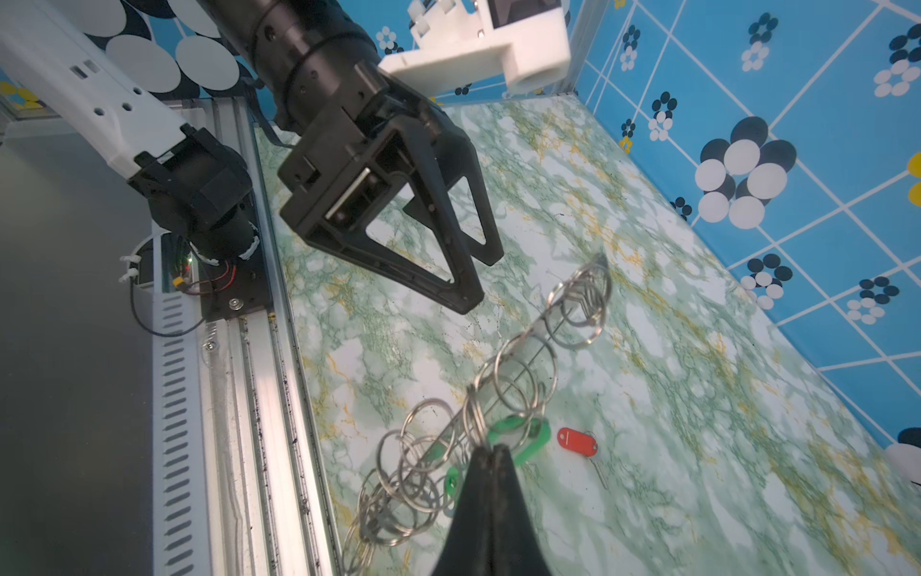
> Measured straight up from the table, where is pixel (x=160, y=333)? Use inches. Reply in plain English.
Its height is 0.0 inches.
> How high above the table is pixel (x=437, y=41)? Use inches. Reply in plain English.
It's 12.9 inches up.
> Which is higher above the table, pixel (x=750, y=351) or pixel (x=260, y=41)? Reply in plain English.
It's pixel (x=260, y=41).
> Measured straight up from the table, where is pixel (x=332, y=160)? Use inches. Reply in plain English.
Its height is 11.8 inches.
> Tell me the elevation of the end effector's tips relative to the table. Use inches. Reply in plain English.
The tips are 11.7 inches up.
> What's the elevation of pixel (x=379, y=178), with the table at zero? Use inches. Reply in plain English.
Its height is 12.0 inches.
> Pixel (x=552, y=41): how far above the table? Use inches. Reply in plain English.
Its height is 13.5 inches.
